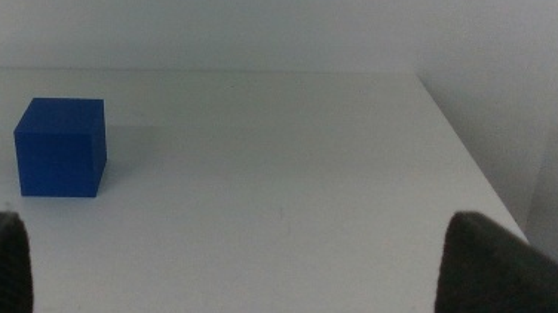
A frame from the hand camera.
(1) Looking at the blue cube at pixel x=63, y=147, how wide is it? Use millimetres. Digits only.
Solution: 62
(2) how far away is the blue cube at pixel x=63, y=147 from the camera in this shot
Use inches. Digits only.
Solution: 17.2
